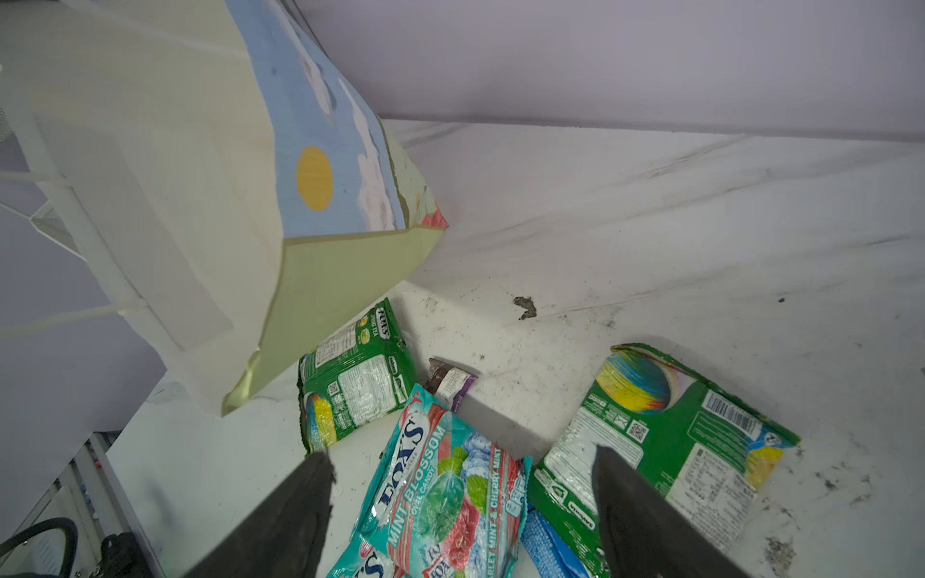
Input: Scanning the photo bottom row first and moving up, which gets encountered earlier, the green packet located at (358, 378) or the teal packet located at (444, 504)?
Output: the teal packet
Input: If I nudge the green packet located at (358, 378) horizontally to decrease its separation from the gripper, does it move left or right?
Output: right
